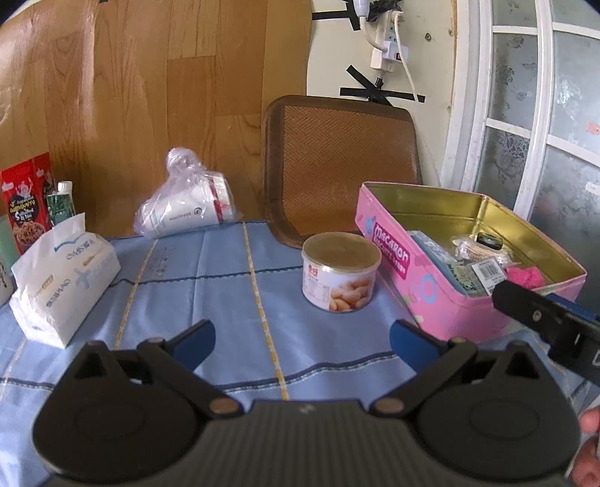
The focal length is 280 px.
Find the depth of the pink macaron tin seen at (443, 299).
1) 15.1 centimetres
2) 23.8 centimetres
2
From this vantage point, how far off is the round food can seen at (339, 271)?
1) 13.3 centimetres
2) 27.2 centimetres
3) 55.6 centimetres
2
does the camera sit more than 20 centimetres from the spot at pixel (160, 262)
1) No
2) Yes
2
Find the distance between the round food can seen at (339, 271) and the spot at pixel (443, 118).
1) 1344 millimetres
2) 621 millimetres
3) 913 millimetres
2
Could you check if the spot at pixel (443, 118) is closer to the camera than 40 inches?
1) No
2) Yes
2
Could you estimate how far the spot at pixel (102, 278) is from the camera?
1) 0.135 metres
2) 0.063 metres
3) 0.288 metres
3
